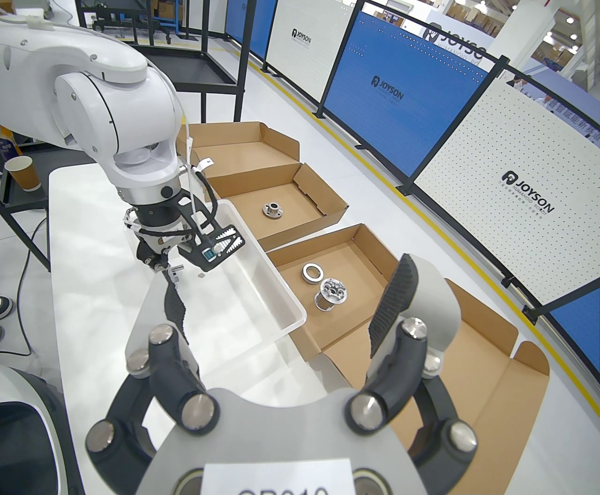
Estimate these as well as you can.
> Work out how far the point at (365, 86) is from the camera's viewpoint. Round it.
About 188 cm.
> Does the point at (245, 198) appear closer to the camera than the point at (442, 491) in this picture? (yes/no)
No.
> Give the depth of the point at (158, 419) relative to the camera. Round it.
About 30 cm.
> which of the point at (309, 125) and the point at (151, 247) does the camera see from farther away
The point at (309, 125).
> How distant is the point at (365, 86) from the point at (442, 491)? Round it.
About 240 cm.
